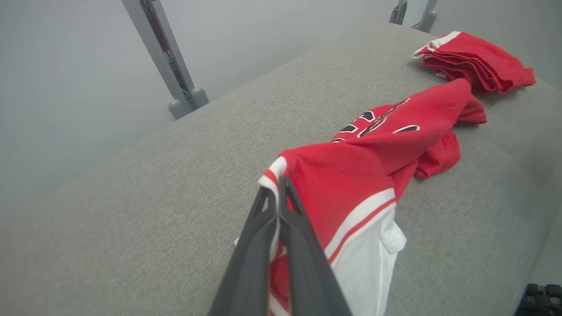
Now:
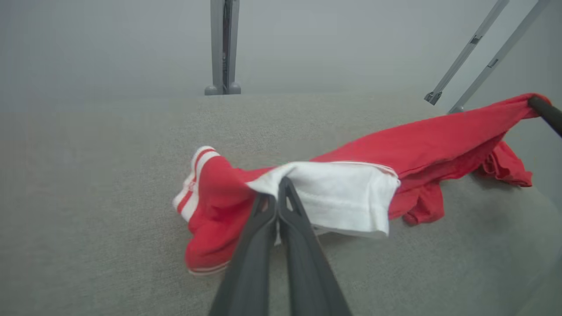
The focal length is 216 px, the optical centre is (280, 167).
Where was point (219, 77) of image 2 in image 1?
[175, 86]
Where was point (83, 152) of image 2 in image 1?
[84, 250]
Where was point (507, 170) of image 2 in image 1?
[510, 81]
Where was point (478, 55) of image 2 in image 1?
out of view
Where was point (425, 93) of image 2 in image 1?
[390, 12]
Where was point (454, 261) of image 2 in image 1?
[485, 203]
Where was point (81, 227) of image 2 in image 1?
out of view
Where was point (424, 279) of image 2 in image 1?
[463, 236]
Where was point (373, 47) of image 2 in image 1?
out of view
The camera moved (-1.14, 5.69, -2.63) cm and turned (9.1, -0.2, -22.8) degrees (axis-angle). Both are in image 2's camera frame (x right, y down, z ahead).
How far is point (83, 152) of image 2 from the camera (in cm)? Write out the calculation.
Same point in image 1: (84, 250)
Lens distortion: too large to triangulate
Depth ≈ 25.9 cm
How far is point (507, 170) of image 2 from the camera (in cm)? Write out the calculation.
Same point in image 1: (510, 81)
Lens distortion: too large to triangulate
Depth ≈ 33.0 cm
